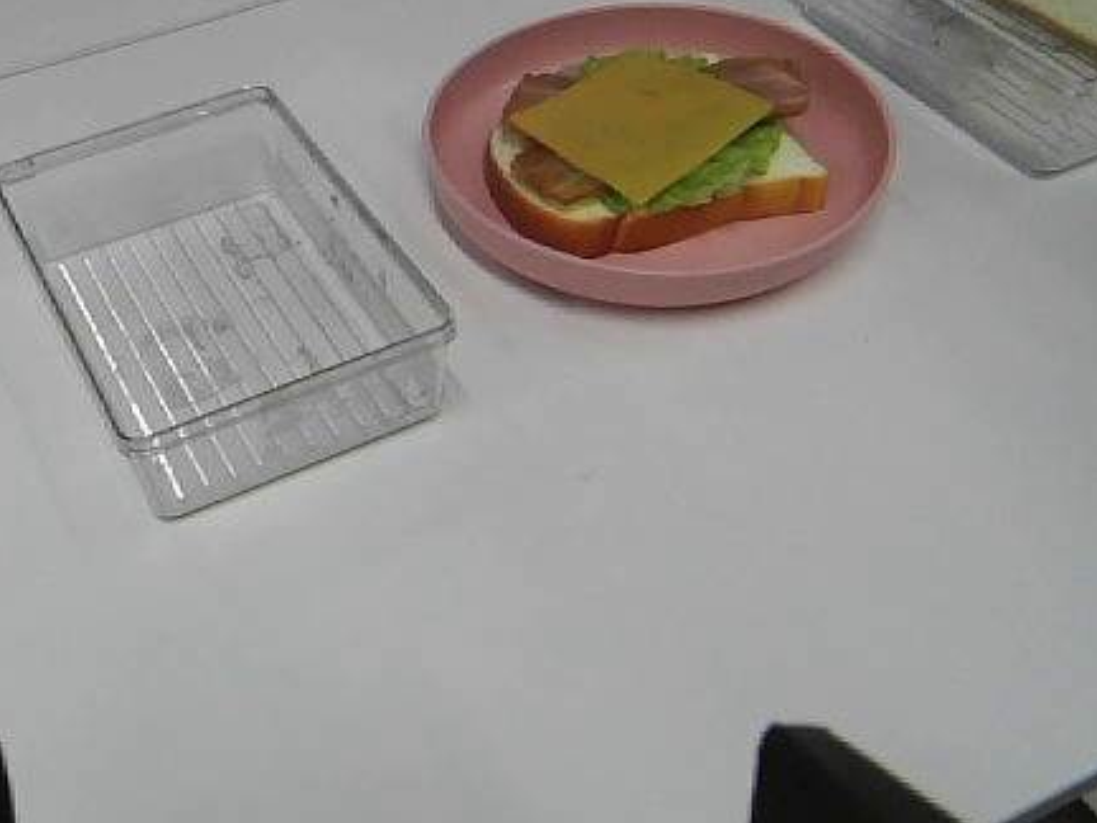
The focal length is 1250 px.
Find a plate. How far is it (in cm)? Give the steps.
Location: (755, 255)
Opposite edges: (430, 156), (895, 156)
Size in pixels = 895 - 430 = 465 px
Real size ≈ 20.4 cm
Distance = focal length · real size / size in pixels = 1250 · 20.4 / 465 = 54.8 cm
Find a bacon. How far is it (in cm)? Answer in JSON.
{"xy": [773, 77], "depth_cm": 58.8}
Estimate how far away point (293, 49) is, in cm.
68.8
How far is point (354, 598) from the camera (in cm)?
44.4
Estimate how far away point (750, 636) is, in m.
0.425
